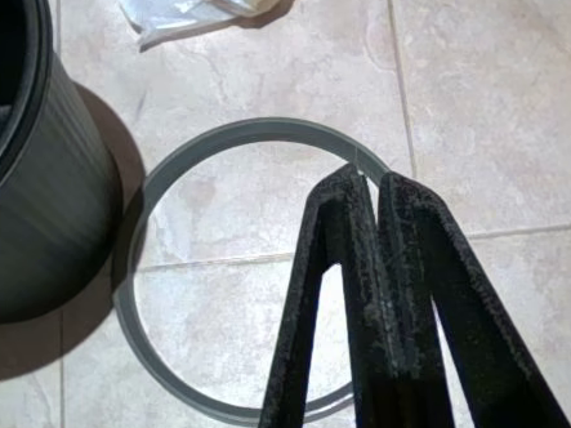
the bin at (x=29, y=240)-the point at (x=355, y=146) closer to camera: the bin at (x=29, y=240)
the point at (x=159, y=116) camera range: 739 mm
Euclidean the point at (x=110, y=291)–the bin at (x=29, y=240): 154 mm
the point at (x=97, y=294) depth value: 699 mm
the point at (x=538, y=102)-the point at (x=76, y=169) closer to camera: the point at (x=76, y=169)
measured distance the point at (x=159, y=116) to the point at (x=76, y=169): 162 mm
camera depth of the point at (x=227, y=107): 737 mm
estimated 3D distance, the point at (x=97, y=294) to the point at (x=538, y=102): 412 mm
